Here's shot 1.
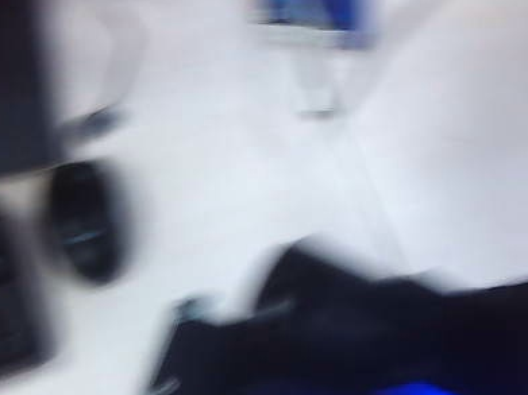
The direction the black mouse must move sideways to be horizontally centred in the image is right.
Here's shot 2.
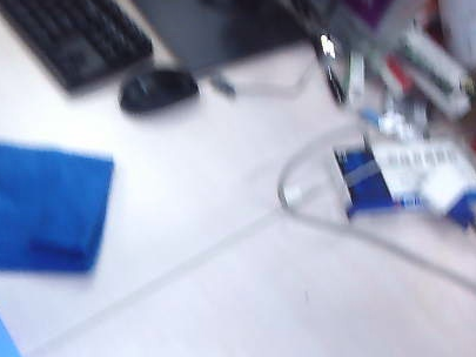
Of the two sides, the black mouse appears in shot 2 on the left.
